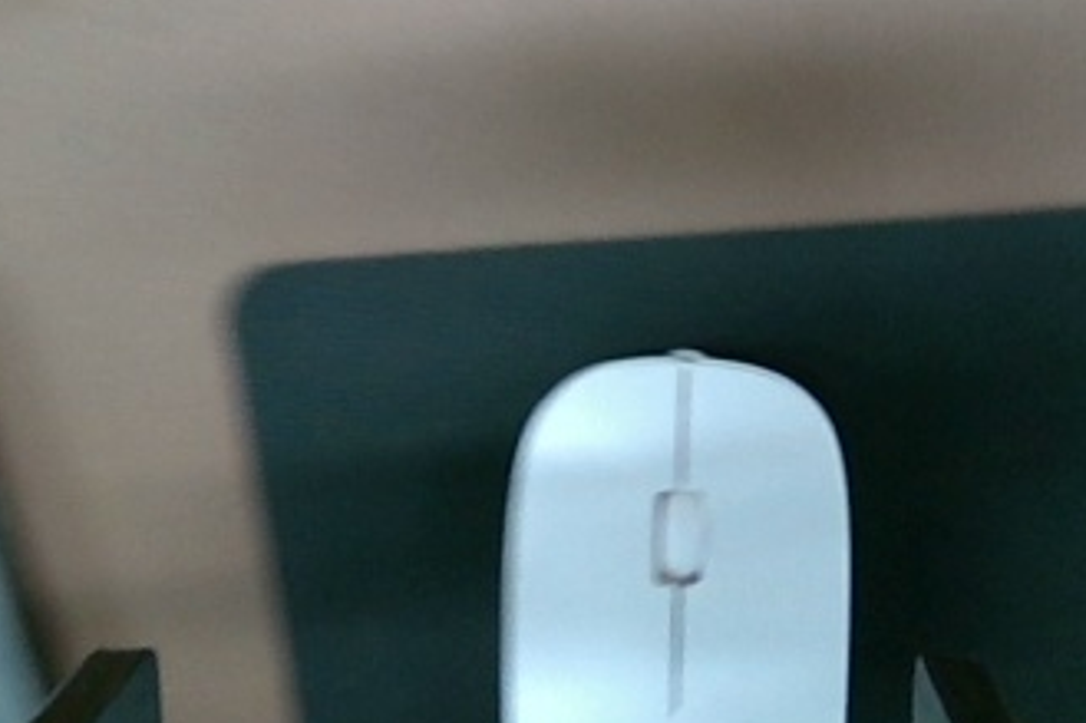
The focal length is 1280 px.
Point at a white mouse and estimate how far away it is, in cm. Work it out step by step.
Pixel: (681, 536)
Endpoints: (503, 642), (846, 642)
Span in pixels = 846 - 503 = 343 px
True span ≈ 5.8 cm
Depth = focal length × true span / span in pixels = 1280 × 5.8 / 343 = 21.6 cm
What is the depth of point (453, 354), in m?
0.23
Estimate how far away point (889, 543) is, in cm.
23.1
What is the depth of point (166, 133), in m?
0.22
